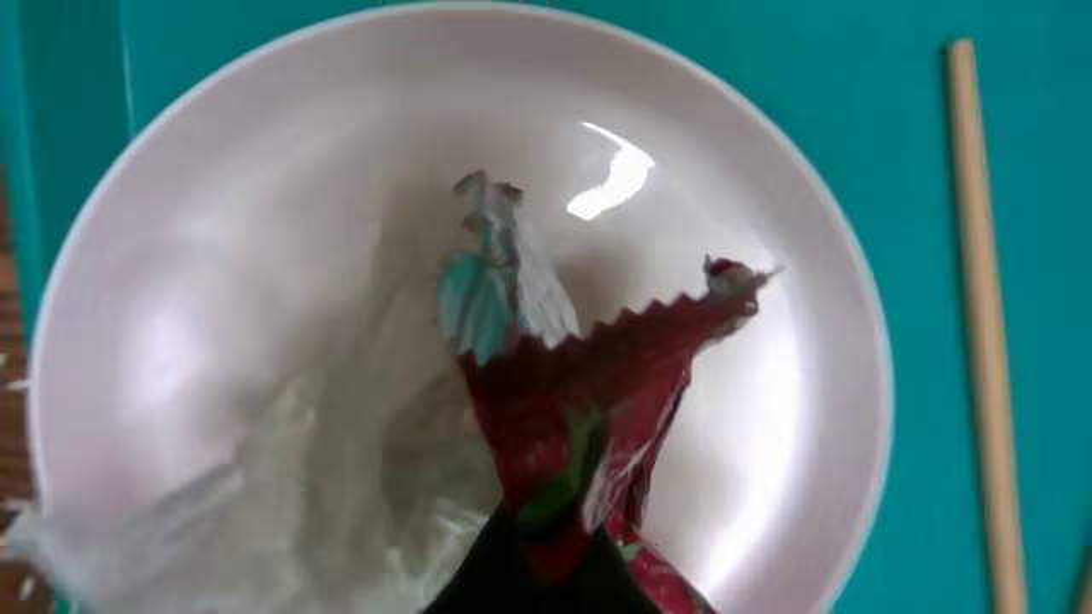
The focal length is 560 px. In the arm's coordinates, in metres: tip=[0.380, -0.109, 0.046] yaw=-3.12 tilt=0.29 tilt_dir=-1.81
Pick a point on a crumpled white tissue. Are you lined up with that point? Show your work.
Crumpled white tissue: at (280, 495)
Spot straight below the gripper: (530, 409)
Gap right in the image ≈ -0.060 m
Gap up in the image ≈ -0.019 m
Image right, in the arm's axes = (cos(yaw), sin(yaw)) = (cos(-3.12), sin(-3.12)) = (-1.000, -0.022)
Image up, in the arm's axes = (-sin(yaw), cos(yaw)) = (0.022, -1.000)
Move = gap right × image right + gap up × image up = -0.060 × (-1.000, -0.022) + (-0.019) × (0.022, -1.000) = (0.060, 0.020) m
New position = tip + move = (0.380, -0.109) + (0.060, 0.020) = (0.440, -0.089) m
Distance to move = √(0.060² + 0.020²) = 0.063 m
Lined up (within 0.02 m)? 0.063 ≥ 0.02, so no
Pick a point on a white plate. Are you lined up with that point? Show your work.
White plate: at (224, 256)
Spot straight below the gripper: (530, 409)
Gap right in the image ≈ -0.069 m
Gap up in the image ≈ 0.039 m
Image right, in the arm's axes = (cos(yaw), sin(yaw)) = (cos(-3.12), sin(-3.12)) = (-1.000, -0.022)
Image up, in the arm's axes = (-sin(yaw), cos(yaw)) = (0.022, -1.000)
Move = gap right × image right + gap up × image up = -0.069 × (-1.000, -0.022) + 0.039 × (0.022, -1.000) = (0.070, -0.037) m
New position = tip + move = (0.380, -0.109) + (0.070, -0.037) = (0.450, -0.146) m
Distance to move = √(0.070² + (-0.037)²) = 0.079 m
Lined up (within 0.02 m)? 0.079 ≥ 0.02, so no
